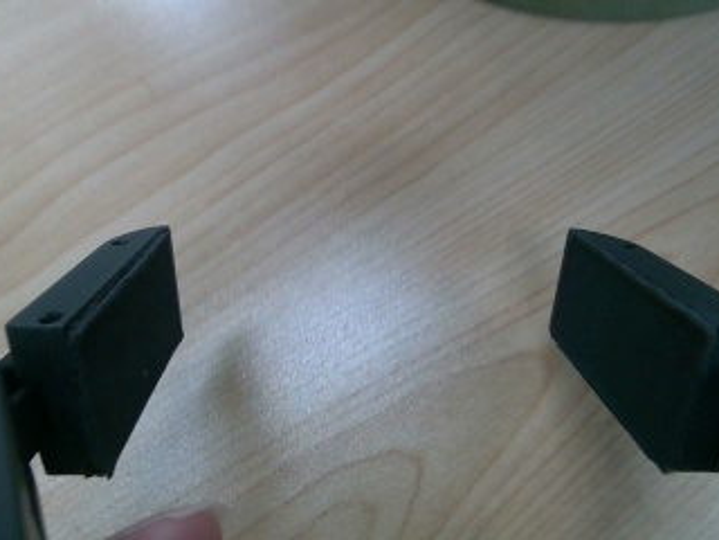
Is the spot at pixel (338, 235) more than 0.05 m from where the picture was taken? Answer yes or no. Yes
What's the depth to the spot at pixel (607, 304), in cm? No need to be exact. ~9 cm
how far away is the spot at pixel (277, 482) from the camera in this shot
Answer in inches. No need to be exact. ~4 in
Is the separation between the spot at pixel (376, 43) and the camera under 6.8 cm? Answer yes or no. No
